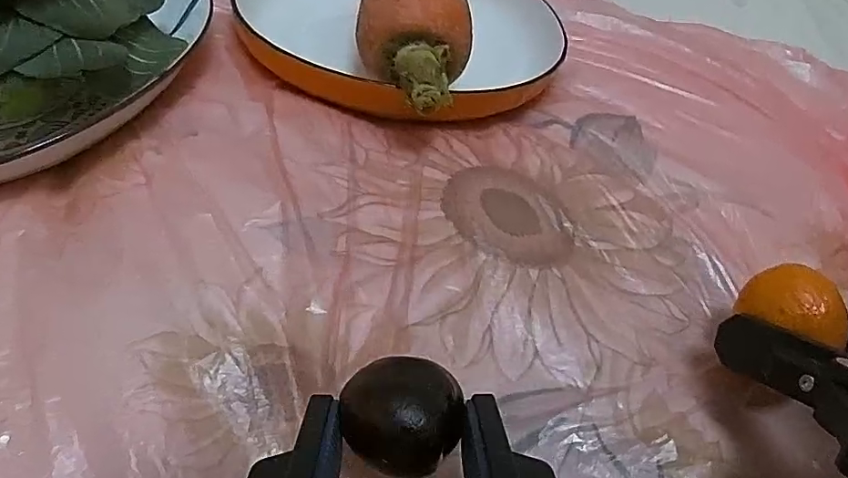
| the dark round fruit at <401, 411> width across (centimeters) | 2.5 |
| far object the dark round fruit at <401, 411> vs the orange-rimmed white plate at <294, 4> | orange-rimmed white plate |
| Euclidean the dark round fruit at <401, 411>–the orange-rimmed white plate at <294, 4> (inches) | 8.7 |
